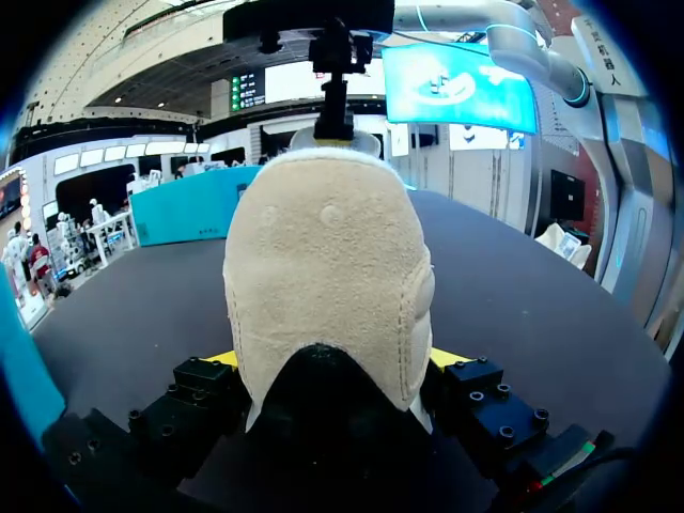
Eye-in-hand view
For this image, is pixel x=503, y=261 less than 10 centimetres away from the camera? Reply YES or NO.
NO.
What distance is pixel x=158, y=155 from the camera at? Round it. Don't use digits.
Four hundred thirty-seven centimetres.
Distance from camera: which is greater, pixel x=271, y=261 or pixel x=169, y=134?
Pixel x=169, y=134.
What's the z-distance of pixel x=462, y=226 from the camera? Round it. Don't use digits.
Forty-three centimetres.
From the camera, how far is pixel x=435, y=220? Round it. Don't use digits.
Forty-seven centimetres.
